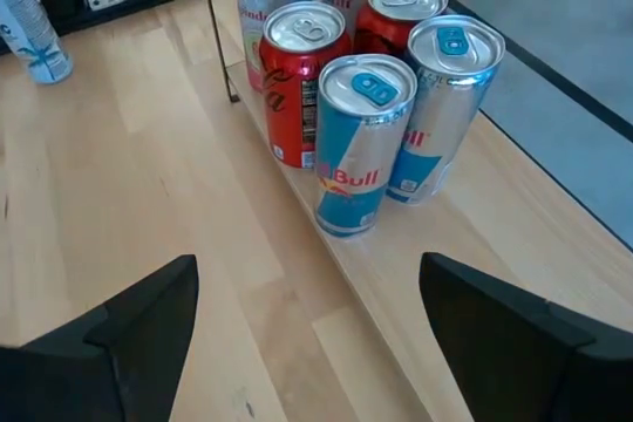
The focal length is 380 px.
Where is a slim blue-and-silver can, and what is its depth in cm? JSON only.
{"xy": [18, 16], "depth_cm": 42.8}
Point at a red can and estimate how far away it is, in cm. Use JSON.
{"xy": [305, 39], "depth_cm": 24.8}
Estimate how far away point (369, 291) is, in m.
0.282
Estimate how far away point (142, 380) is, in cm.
7.2
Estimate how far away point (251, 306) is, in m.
0.329
